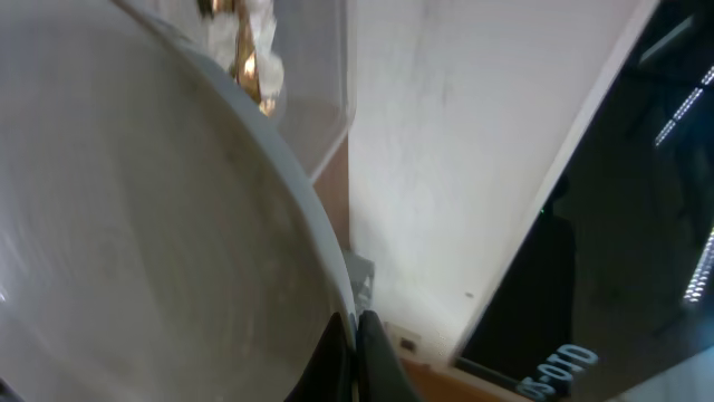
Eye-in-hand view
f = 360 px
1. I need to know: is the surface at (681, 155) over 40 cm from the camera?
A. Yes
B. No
A.
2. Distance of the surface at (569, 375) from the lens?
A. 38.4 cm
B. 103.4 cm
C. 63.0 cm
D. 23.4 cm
B.
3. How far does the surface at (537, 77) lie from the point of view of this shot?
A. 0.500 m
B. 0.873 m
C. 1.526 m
A.
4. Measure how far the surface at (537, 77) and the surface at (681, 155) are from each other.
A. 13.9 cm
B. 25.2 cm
B.
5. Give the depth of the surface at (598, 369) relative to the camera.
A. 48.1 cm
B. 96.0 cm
B.
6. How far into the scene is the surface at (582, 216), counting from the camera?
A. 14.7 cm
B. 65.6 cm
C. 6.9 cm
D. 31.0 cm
B.
